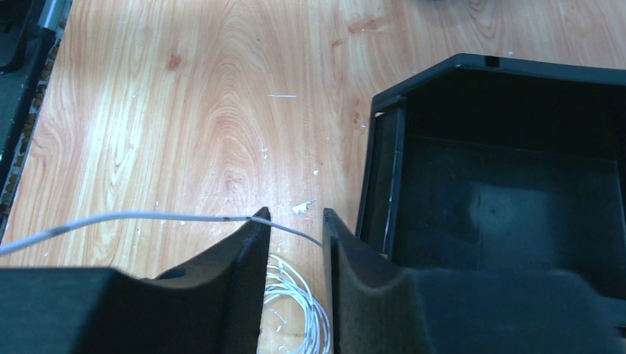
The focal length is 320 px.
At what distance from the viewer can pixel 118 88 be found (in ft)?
0.896

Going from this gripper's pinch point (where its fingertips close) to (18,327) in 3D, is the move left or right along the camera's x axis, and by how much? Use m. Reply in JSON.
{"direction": "left", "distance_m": 0.022}

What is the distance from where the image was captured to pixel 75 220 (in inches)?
9.29

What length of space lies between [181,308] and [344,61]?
24.8cm

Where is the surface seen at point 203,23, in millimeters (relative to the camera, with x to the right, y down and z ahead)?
(-98, -139, 289)

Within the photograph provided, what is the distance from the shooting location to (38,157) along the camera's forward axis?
257 millimetres

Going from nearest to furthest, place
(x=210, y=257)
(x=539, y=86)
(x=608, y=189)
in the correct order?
1. (x=210, y=257)
2. (x=539, y=86)
3. (x=608, y=189)

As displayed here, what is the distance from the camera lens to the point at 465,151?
22.6cm

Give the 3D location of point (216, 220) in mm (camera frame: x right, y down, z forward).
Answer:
(-67, 33, 227)

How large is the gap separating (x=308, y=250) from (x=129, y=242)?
12.9 centimetres

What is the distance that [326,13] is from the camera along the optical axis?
11.05 inches

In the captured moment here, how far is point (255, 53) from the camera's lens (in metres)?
0.273

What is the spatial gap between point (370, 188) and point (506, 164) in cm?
10.6

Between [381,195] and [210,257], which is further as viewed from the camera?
[381,195]

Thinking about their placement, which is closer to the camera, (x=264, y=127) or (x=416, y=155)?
(x=416, y=155)

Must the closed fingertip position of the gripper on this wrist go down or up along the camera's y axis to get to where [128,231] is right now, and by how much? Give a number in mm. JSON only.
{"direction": "down", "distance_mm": 22}

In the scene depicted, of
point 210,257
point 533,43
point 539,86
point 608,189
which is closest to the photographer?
point 210,257

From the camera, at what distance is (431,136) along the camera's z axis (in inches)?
9.00

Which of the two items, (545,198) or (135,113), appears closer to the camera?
(545,198)

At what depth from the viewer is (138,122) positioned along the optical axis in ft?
0.852

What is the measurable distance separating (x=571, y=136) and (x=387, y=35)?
0.153 m

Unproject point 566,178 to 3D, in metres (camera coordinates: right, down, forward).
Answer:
(0.174, 0.003, 0.214)

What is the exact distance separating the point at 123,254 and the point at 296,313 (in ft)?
0.427

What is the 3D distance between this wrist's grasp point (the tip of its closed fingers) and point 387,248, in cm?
5.4

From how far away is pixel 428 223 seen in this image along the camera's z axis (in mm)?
212

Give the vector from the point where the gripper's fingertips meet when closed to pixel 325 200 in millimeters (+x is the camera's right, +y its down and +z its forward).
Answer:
(17, -1, 76)
